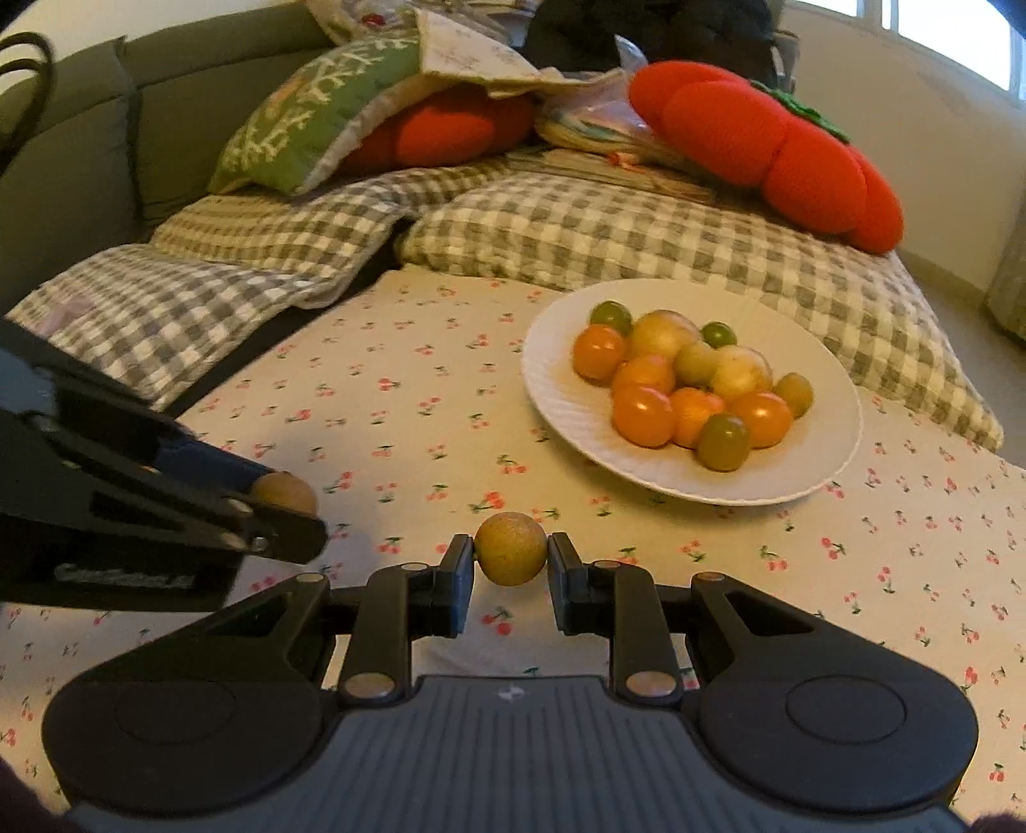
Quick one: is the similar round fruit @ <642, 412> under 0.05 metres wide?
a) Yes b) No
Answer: a)
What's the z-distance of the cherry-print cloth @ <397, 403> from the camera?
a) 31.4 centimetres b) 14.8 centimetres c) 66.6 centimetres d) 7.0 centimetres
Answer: a)
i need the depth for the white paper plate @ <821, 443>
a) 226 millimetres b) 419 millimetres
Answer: a)
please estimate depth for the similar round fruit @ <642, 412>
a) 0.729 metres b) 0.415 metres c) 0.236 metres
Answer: c)
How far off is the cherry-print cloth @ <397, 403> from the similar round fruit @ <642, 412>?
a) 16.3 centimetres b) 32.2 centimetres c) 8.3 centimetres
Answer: a)
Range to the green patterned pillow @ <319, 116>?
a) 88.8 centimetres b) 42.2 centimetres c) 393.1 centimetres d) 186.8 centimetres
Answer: b)
